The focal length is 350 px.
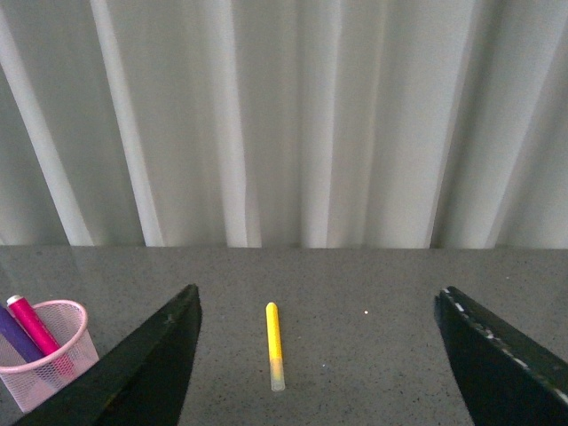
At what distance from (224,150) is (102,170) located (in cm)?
23.6

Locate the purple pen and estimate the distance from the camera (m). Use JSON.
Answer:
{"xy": [17, 337], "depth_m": 0.341}

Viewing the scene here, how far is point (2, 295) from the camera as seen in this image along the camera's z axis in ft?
1.766

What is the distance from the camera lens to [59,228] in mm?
694

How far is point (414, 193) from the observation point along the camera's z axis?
0.588 m

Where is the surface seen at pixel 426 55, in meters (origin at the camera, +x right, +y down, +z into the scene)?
(0.196, -0.224, 0.485)

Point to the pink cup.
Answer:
(46, 351)

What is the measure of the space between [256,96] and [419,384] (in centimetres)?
43.9

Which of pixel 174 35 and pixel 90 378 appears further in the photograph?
pixel 174 35

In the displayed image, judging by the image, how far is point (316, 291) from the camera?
537 millimetres

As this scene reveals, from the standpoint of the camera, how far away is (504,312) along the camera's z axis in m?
0.490

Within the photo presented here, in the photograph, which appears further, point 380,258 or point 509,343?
point 380,258

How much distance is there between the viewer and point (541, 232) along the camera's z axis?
2.076 ft

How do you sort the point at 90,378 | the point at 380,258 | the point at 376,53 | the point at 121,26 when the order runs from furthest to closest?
the point at 380,258
the point at 376,53
the point at 121,26
the point at 90,378

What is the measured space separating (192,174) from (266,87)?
0.202 metres

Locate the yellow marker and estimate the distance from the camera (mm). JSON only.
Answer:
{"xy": [274, 344], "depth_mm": 434}

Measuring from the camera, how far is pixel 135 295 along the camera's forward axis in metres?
0.535

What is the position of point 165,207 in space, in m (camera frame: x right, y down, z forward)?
(-0.209, -0.018, 0.619)

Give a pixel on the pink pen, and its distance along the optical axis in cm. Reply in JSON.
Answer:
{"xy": [35, 325], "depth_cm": 35.4}

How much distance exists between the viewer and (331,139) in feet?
1.771
